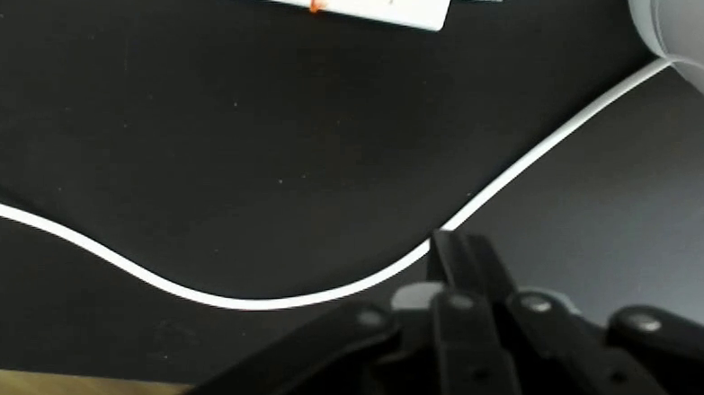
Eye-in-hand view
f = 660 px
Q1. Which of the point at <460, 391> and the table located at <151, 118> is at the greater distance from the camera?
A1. the table located at <151, 118>

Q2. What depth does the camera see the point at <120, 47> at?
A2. approx. 37.0 centimeters

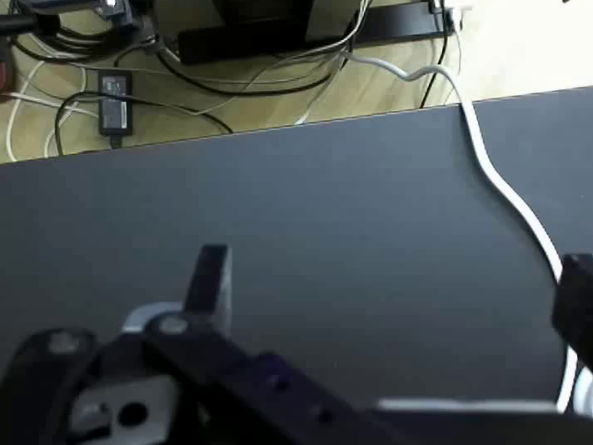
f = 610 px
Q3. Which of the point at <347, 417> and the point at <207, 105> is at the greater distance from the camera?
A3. the point at <207, 105>

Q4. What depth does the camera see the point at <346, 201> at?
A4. approx. 59.6 centimeters

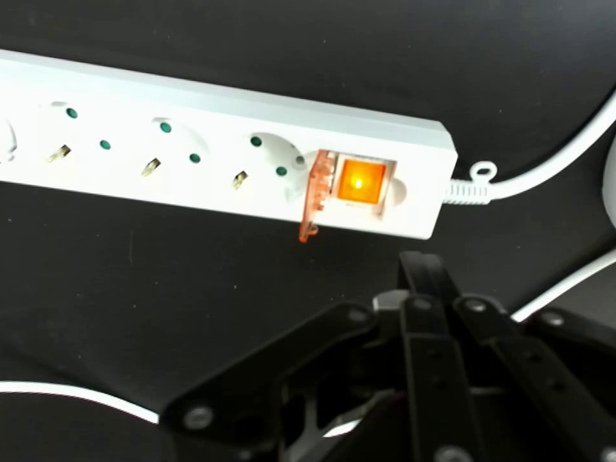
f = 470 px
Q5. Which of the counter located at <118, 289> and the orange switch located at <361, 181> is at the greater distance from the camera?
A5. the counter

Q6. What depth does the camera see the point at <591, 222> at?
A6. approx. 26.6 centimeters

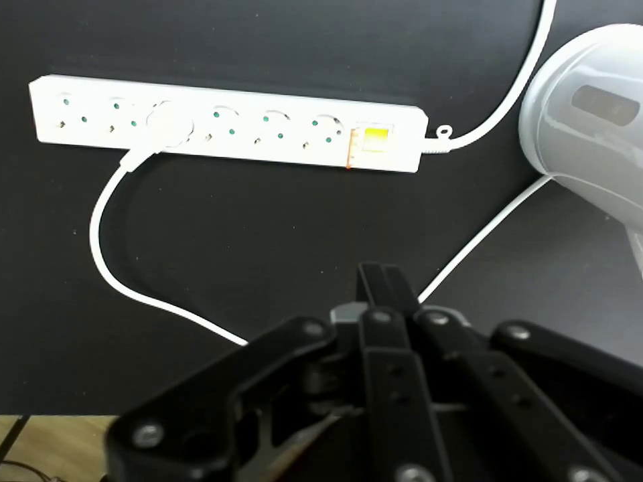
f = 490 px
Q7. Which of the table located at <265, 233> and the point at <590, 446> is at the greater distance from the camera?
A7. the table located at <265, 233>

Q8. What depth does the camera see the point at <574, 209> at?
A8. approx. 49.6 centimeters

